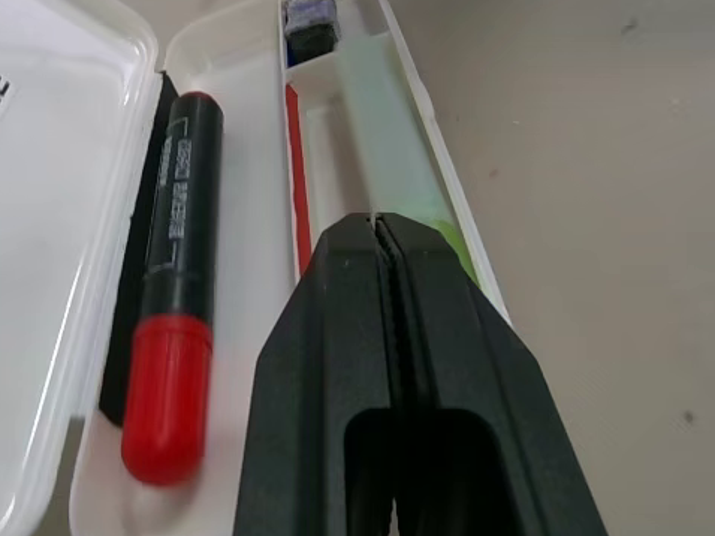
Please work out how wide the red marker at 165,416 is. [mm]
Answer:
17 mm
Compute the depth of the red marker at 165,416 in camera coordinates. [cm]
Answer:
12.5 cm
